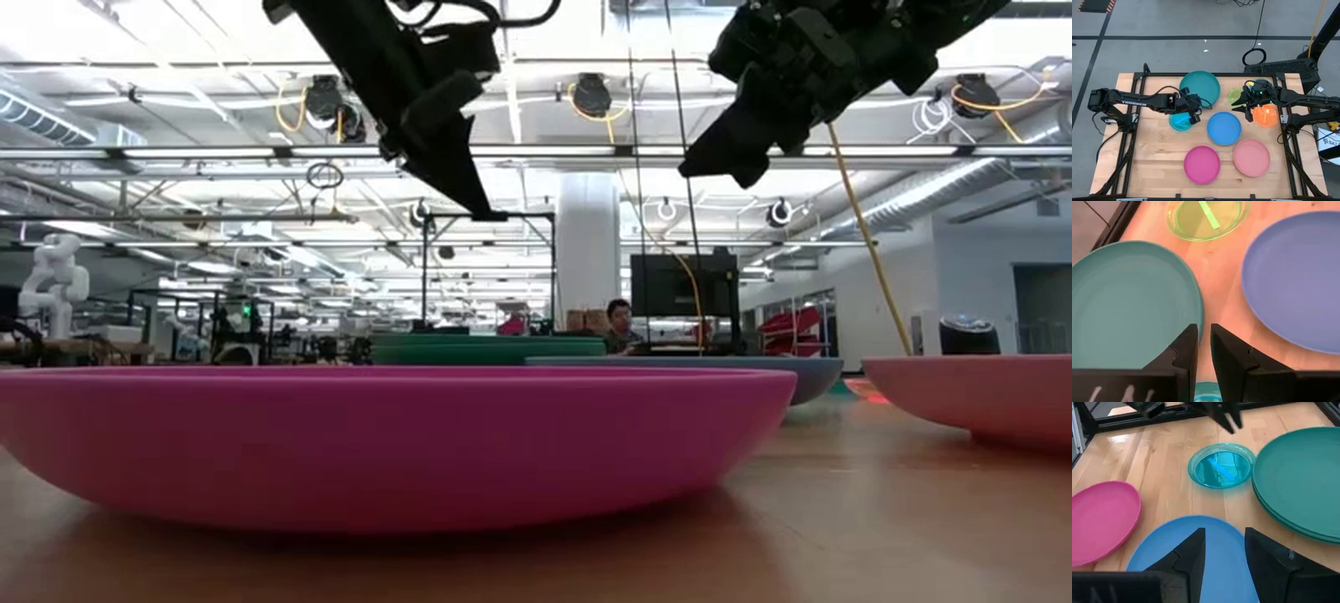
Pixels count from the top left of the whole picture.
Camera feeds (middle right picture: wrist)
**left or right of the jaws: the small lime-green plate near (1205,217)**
Right

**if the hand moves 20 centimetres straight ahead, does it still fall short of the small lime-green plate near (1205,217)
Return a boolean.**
True

